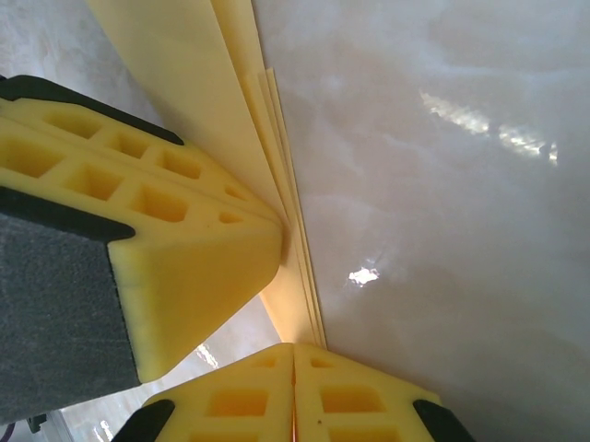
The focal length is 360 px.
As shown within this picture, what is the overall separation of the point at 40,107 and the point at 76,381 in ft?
0.19

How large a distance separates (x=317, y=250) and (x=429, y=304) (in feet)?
0.09

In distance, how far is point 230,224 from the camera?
0.07 m

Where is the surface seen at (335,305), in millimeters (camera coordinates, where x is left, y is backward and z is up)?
(-9, -84, -18)

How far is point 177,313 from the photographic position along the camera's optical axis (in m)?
0.06

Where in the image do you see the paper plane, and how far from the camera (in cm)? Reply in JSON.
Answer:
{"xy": [184, 74], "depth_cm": 9.6}

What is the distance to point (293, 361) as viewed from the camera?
0.08m

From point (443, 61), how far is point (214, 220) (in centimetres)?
5.1

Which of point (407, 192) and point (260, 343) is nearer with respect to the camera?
point (407, 192)

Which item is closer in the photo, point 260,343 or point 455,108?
point 455,108

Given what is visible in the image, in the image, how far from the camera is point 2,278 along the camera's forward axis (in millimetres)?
51

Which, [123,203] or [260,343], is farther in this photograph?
[260,343]

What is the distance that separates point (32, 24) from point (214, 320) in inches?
8.06

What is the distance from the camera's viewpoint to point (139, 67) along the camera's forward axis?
11.4 centimetres

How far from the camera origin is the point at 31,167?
6.6 centimetres

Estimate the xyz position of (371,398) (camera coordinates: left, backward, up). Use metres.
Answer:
(-0.015, -0.069, -0.033)

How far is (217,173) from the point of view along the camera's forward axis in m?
0.09

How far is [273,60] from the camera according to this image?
0.08 m
